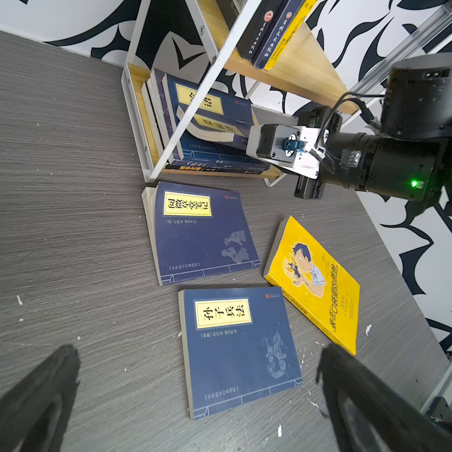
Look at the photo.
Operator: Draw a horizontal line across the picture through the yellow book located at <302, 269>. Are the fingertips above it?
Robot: No.
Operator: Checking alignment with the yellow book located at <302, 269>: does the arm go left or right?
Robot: Right.
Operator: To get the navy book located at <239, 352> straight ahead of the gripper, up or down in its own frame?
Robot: Down.
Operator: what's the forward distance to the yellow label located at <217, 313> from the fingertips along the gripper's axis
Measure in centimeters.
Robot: About 19.1 cm.
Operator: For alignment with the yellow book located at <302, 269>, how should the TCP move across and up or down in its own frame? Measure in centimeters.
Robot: Right: 19.8 cm, down: 20.3 cm.
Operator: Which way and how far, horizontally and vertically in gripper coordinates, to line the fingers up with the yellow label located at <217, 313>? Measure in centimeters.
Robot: Right: 2.9 cm, down: 17.7 cm.
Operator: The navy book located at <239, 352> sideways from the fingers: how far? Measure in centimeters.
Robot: Right: 5.9 cm.
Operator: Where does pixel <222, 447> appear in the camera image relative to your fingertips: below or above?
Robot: Below.
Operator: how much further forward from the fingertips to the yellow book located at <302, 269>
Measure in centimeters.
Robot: About 31.3 cm.
